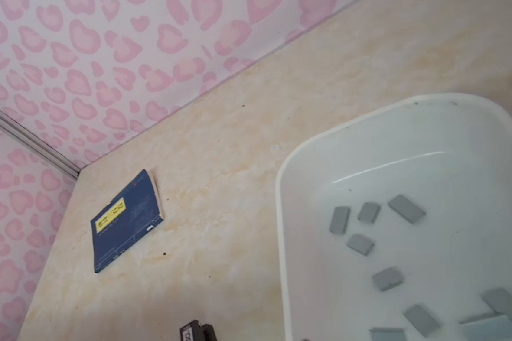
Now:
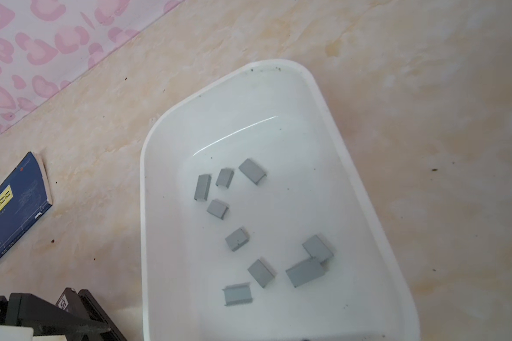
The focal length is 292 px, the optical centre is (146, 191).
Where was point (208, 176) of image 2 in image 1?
[347, 209]
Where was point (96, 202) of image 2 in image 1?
[211, 222]
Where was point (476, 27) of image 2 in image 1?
out of view
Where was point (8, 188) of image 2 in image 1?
[121, 200]
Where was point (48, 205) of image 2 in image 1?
[160, 219]
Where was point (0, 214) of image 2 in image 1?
[113, 222]
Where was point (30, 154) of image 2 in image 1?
[144, 171]
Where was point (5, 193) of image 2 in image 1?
[118, 204]
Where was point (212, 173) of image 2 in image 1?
[352, 205]
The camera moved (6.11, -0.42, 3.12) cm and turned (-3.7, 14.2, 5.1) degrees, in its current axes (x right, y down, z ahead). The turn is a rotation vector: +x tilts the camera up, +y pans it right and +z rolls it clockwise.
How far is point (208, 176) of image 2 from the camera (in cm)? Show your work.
Same point in image 1: (347, 209)
Lens distortion: small
Corrected for the turn = (347, 209) rotated by (3.7, -14.2, -5.1) degrees = (254, 176)
Parallax in x = 254 − 208 = 46 px
Pixels from centre = 254 − 146 = 108 px
Depth = (focal length × move right − pixels from centre × move ahead) / parallax = (292 × 6.11 − 108 × 3.12) / 46 = (1784.12 − 336.96) / 46 = 1447.16 / 46 = 31.5 cm
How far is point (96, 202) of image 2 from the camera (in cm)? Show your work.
Same point in image 1: (211, 222)
Lens distortion: small
Corrected for the turn = (211, 222) rotated by (3.7, -14.2, -5.1) degrees = (139, 200)
Parallax in x = 139 − 96 = 43 px
Pixels from centre = 139 − 146 = -7 px
Depth = (focal length × move right − pixels from centre × move ahead) / parallax = (292 × 6.11 − (-7) × 3.12) / 43 = (1784.12 − (-21.84)) / 43 = 1805.96 / 43 = 42.0 cm
